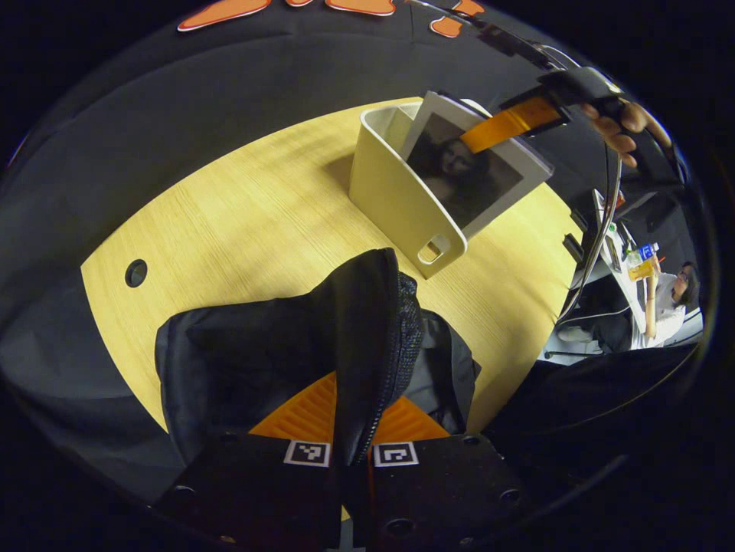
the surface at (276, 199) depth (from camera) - 39.3cm
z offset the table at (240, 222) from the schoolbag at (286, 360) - 8.2cm
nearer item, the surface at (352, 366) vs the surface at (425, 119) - the surface at (352, 366)
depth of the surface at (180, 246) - 33.1cm
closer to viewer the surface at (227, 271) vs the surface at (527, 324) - the surface at (227, 271)
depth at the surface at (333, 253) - 38.2cm
